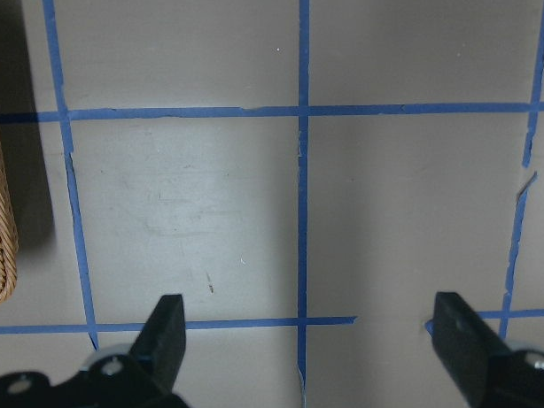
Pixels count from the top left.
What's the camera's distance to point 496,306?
Approx. 480 millimeters
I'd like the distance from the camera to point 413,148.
Approx. 430 millimeters
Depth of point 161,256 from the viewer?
Approx. 451 millimeters
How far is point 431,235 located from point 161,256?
Approx. 296 millimeters
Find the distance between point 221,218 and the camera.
Approx. 443 millimeters
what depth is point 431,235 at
Approx. 455 millimeters
